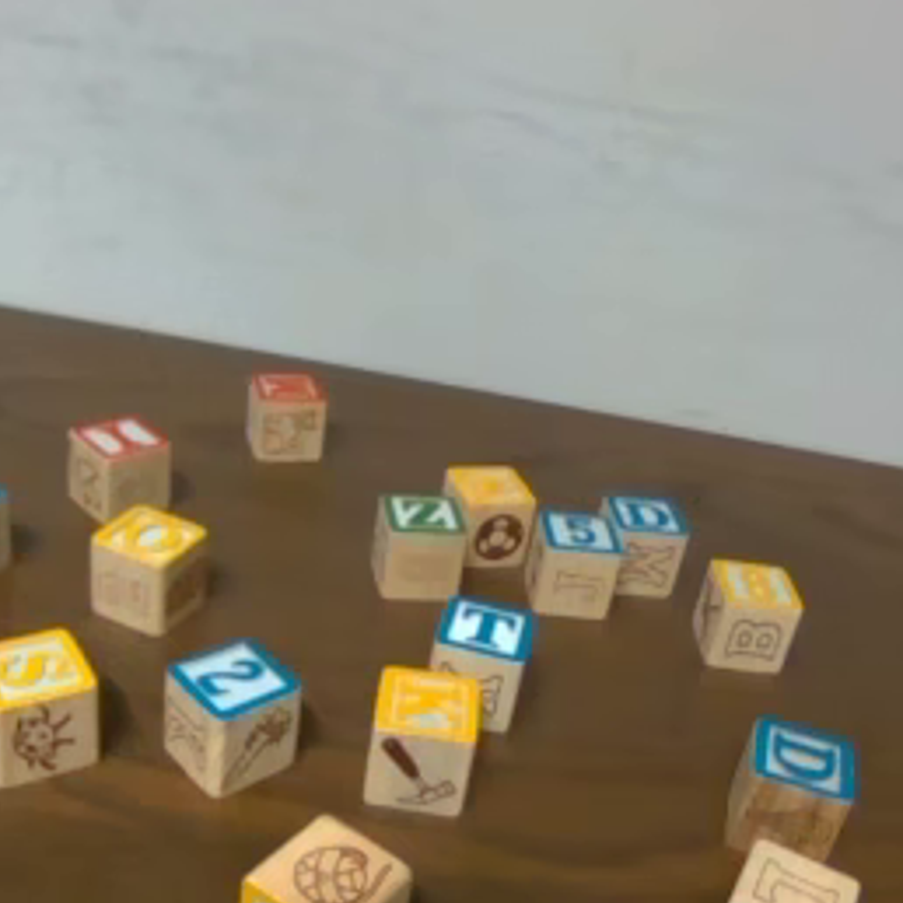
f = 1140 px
Prompt: Would a ruler show the pale block near 232,687 as wider than 20 mm?
Response: yes

Prompt: Along the viewing direction, how far away is the pale block near 232,687? No need to be exact. Tell me briefly.
Response: It's about 329 mm away.

